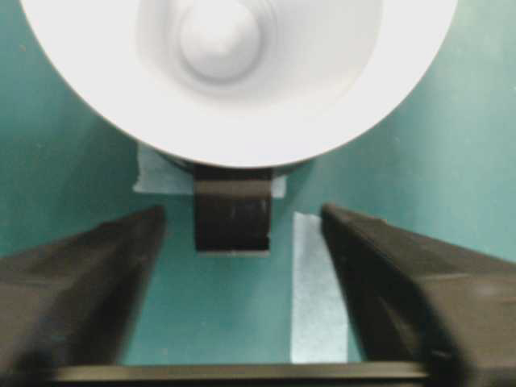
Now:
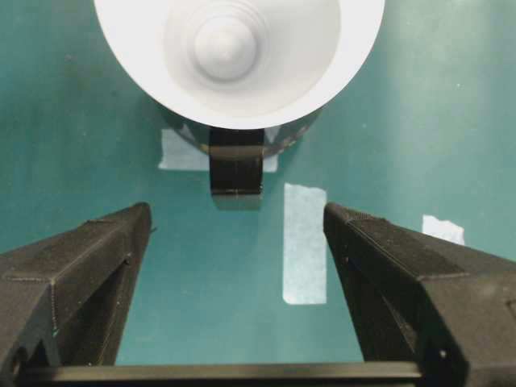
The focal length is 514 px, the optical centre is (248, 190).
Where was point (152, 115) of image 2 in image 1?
hidden
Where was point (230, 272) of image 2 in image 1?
[225, 326]
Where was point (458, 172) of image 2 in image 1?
[515, 200]
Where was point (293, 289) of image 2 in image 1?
[305, 350]
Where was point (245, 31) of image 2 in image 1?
[247, 17]
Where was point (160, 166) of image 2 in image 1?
[135, 188]
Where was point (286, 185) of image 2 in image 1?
[296, 215]
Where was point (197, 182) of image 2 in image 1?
[182, 210]
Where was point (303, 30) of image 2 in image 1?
[326, 16]
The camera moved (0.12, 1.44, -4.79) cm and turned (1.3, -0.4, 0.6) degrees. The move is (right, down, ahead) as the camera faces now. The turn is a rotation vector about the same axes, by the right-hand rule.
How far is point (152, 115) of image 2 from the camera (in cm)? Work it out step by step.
Same point in image 1: hidden, so can't triangulate
Estimated depth ≈ 22.6 cm
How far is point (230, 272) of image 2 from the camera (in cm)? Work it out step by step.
Same point in image 1: (225, 326)
Lens distortion: small
With the camera's turn undone = (225, 326) rotated by (-1.3, 0.4, -0.6) degrees = (230, 339)
Parallax in y = 339 - 272 = 67 px
Pixels from centre = 339 - 190 = 149 px
Depth = (focal length * move down - pixels from centre * move ahead) / parallax = (514 * 1.44 - 149 * (-4.79)) / 67 = (740.16 - (-713.71)) / 67 = 1453.87 / 67 = 21.7 cm
